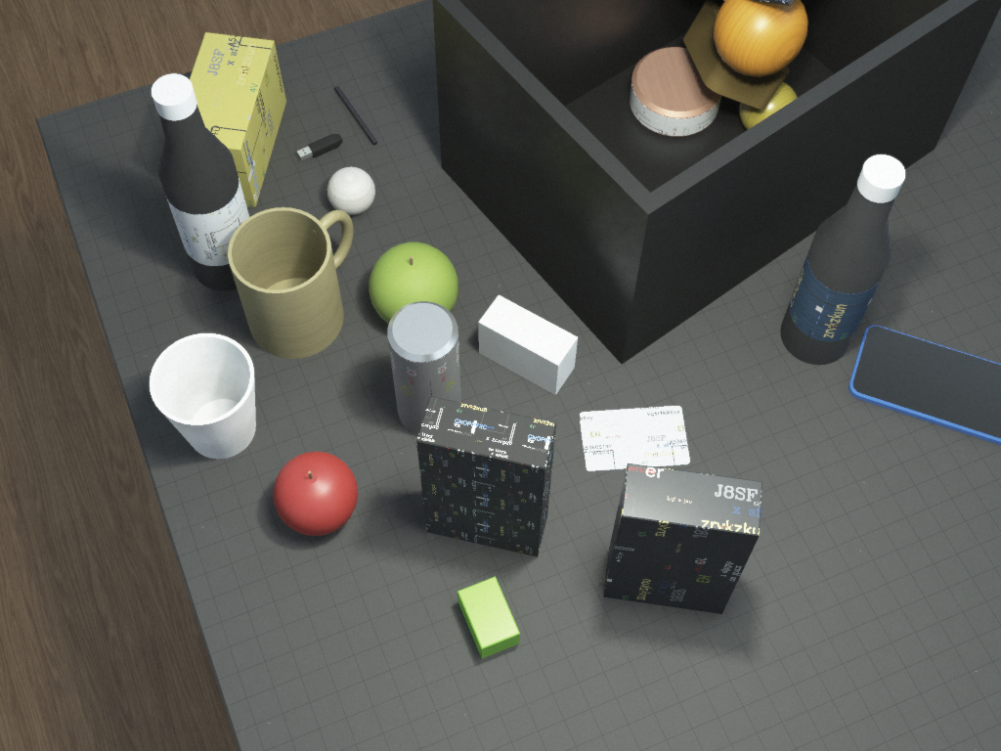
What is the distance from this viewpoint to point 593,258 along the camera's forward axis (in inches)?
42.09

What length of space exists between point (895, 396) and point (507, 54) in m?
0.429

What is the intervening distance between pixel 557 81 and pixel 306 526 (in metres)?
0.479

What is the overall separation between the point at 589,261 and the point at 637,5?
11.39 inches

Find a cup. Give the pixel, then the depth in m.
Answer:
(207, 393), 1.110 m

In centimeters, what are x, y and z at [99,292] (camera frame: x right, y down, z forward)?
(-35.1, -7.2, 117.4)

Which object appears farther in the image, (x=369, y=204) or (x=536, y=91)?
(x=369, y=204)

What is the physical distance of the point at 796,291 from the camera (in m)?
1.098

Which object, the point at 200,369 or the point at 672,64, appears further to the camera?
the point at 672,64

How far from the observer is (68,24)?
7.237 feet

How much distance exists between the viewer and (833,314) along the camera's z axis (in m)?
1.071

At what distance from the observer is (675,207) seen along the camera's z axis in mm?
971

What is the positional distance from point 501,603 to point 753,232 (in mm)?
370

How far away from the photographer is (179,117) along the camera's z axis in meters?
0.992

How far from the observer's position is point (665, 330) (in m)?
1.149

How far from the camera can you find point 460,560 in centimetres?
105.8

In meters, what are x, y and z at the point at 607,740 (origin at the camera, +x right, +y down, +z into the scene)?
(0.079, 0.270, 0.992)

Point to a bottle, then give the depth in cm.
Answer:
[198, 183], 104.6 cm
